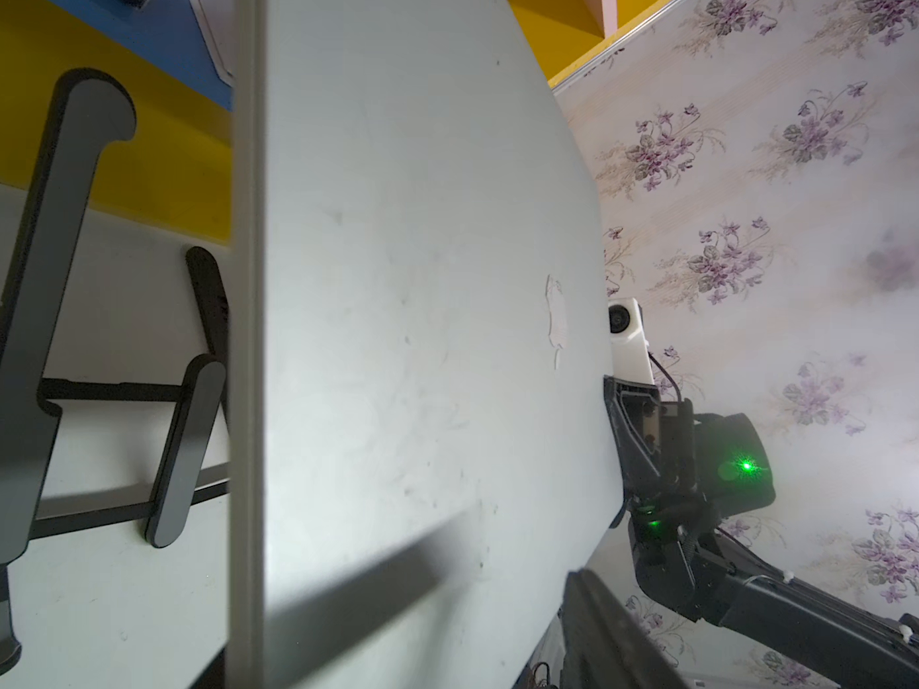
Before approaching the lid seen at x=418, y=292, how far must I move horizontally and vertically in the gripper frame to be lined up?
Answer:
Left 0.5cm / up 5.6cm.
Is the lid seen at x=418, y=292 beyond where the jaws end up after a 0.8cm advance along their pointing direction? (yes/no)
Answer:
Yes.
